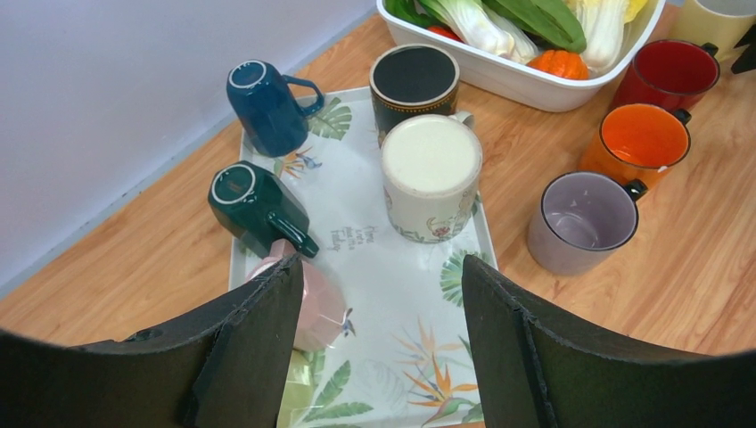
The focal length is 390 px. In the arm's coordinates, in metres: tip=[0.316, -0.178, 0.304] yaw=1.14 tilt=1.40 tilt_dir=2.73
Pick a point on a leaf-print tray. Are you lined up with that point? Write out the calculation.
Leaf-print tray: pixel (395, 374)
Where the gripper would land if it went straight down: (421, 369)
Error right in the image ≈ -0.028 m
Error up in the image ≈ -0.004 m
Image right, in the arm's axes = (cos(yaw), sin(yaw)) = (cos(1.14), sin(1.14)) = (0.418, 0.909)
Image up, in the arm's axes = (-sin(yaw), cos(yaw)) = (-0.909, 0.418)
Move = error right × image right + error up × image up = -0.028 × (0.418, 0.909) + (-0.004) × (-0.909, 0.418) = (-0.008, -0.027) m
Target = tip + move = (0.316, -0.178) + (-0.008, -0.027) = (0.308, -0.205) m
Length of the move = √((-0.008)² + (-0.027)²) = 0.028 m
Lined up (within 0.02 m)? 0.028 ≥ 0.02, so no
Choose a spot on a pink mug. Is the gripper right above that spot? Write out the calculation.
Pink mug: pixel (324, 307)
Where the gripper would land if it went straight down: (421, 369)
Error right in the image ≈ -0.094 m
Error up in the image ≈ 0.053 m
Image right, in the arm's axes = (cos(yaw), sin(yaw)) = (cos(1.14), sin(1.14)) = (0.418, 0.909)
Image up, in the arm's axes = (-sin(yaw), cos(yaw)) = (-0.909, 0.418)
Move = error right × image right + error up × image up = -0.094 × (0.418, 0.909) + 0.053 × (-0.909, 0.418) = (-0.087, -0.063) m
Target = tip + move = (0.316, -0.178) + (-0.087, -0.063) = (0.229, -0.241) m
Length of the move = √((-0.087)² + (-0.063)²) = 0.107 m
Lined up (within 0.02 m)? 0.107 ≥ 0.02, so no
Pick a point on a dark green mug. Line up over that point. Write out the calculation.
Dark green mug: pixel (258, 209)
Where the gripper would land if it went straight down: (421, 369)
Error right in the image ≈ -0.153 m
Error up in the image ≈ 0.140 m
Image right, in the arm's axes = (cos(yaw), sin(yaw)) = (cos(1.14), sin(1.14)) = (0.418, 0.909)
Image up, in the arm's axes = (-sin(yaw), cos(yaw)) = (-0.909, 0.418)
Move = error right × image right + error up × image up = -0.153 × (0.418, 0.909) + 0.140 × (-0.909, 0.418) = (-0.191, -0.081) m
Target = tip + move = (0.316, -0.178) + (-0.191, -0.081) = (0.125, -0.259) m
Length of the move = √((-0.191)² + (-0.081)²) = 0.207 m
Lined up before the move (within 0.02 m)? 0.207 ≥ 0.02, so no
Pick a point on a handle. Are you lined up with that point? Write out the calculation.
Handle: pixel (306, 245)
Where the gripper would land if it went straight down: (421, 369)
Error right in the image ≈ -0.119 m
Error up in the image ≈ 0.122 m
Image right, in the arm's axes = (cos(yaw), sin(yaw)) = (cos(1.14), sin(1.14)) = (0.418, 0.909)
Image up, in the arm's axes = (-sin(yaw), cos(yaw)) = (-0.909, 0.418)
Move = error right × image right + error up × image up = -0.119 × (0.418, 0.909) + 0.122 × (-0.909, 0.418) = (-0.161, -0.057) m
Target = tip + move = (0.316, -0.178) + (-0.161, -0.057) = (0.155, -0.235) m
Length of the move = √((-0.161)² + (-0.057)²) = 0.171 m
Lined up (within 0.02 m)? 0.171 ≥ 0.02, so no
